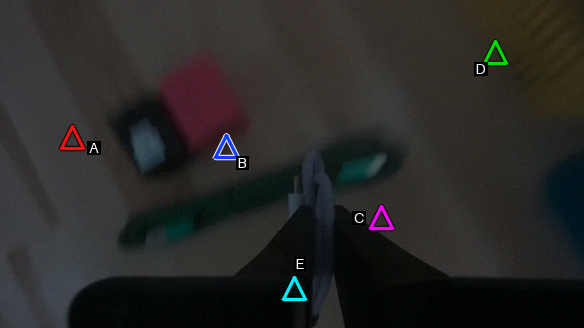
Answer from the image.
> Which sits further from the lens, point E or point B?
point B
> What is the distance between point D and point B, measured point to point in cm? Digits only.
16.5
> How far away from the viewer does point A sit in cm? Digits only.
18.6
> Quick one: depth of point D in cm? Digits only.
16.9
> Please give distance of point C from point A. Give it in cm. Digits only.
19.6
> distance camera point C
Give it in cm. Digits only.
17.0
